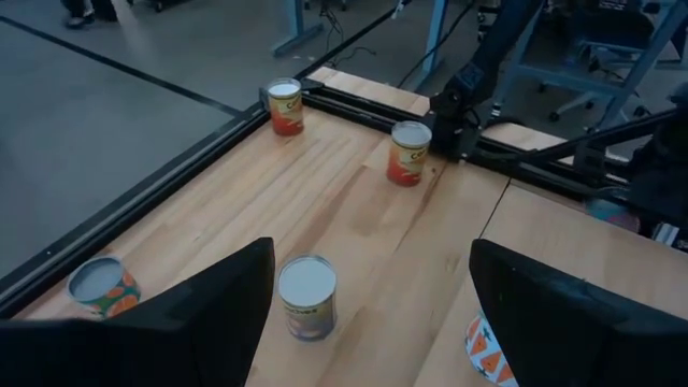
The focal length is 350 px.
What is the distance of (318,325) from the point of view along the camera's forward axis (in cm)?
41.9

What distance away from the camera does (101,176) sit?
2.018 metres

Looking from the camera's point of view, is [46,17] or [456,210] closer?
[456,210]

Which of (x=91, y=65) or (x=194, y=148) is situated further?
(x=91, y=65)

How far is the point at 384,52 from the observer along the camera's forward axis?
3.148 m

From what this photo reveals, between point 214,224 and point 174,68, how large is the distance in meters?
2.881

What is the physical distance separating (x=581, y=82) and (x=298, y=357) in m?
2.399

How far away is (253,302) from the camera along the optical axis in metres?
0.086

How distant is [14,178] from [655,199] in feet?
9.109

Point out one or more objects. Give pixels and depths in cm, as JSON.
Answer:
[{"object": "grey-topped can", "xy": [307, 296], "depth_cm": 38.5}]

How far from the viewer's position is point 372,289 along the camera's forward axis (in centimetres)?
50.1

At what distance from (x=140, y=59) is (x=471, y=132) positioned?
3.274 meters

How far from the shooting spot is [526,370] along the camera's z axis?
80 mm

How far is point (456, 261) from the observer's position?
538 millimetres

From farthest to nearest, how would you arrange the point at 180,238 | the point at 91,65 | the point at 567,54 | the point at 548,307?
the point at 91,65
the point at 567,54
the point at 180,238
the point at 548,307

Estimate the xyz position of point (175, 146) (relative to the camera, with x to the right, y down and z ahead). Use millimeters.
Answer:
(-1094, -320, 2220)

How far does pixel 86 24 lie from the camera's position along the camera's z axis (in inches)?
137.80

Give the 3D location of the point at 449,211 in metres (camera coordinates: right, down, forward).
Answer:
(0.182, 0.026, 0.611)
